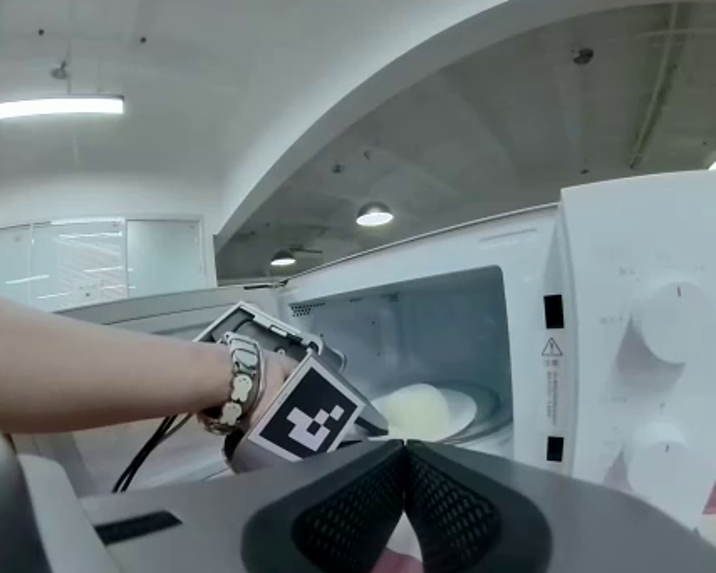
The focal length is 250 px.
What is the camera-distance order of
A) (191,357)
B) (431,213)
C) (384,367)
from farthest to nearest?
(431,213) → (384,367) → (191,357)

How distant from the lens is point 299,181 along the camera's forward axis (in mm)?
3707

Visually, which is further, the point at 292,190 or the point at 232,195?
the point at 292,190

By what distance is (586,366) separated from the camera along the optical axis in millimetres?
93

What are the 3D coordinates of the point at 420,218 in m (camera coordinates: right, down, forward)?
(1.208, -1.389, 4.950)

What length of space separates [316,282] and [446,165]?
12.587 feet

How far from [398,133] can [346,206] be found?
1841 mm

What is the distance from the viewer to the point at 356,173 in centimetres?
362.4

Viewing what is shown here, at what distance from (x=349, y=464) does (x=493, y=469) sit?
1.98 inches

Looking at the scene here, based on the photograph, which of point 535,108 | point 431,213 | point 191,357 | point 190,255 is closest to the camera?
point 191,357

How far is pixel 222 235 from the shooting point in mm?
3287

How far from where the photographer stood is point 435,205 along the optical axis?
14.731ft

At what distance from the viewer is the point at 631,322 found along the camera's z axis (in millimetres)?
77

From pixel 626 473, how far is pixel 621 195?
6.04 inches

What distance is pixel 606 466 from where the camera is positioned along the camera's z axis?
2.98 inches

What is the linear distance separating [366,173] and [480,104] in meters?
1.795

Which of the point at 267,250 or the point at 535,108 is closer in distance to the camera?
the point at 535,108

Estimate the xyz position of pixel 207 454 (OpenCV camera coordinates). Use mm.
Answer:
(-201, 202, 263)

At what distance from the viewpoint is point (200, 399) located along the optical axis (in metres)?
0.128

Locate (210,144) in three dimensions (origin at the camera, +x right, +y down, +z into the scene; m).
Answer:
(-2.013, -1.913, 3.116)

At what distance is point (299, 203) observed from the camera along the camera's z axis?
170.71 inches

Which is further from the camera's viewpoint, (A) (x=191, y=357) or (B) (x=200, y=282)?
(B) (x=200, y=282)

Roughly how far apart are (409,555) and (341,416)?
0.478 ft
